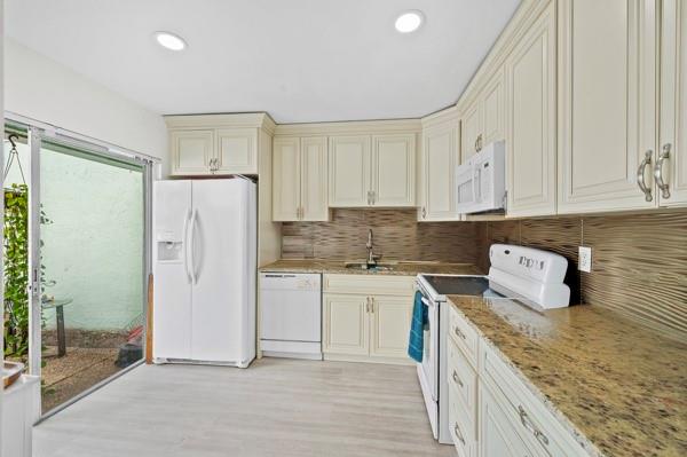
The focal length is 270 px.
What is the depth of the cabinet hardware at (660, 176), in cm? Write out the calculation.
Edge pixels: (665, 143), (663, 199)
Physical size ≈ 15.3 cm
Size in pixels = sqrt((665 - 663)^2 + (199 - 143)^2) = 56 px
Distance = focal length * physical size / size in pixels = 270 * 15.3 / 56 = 73.8 cm
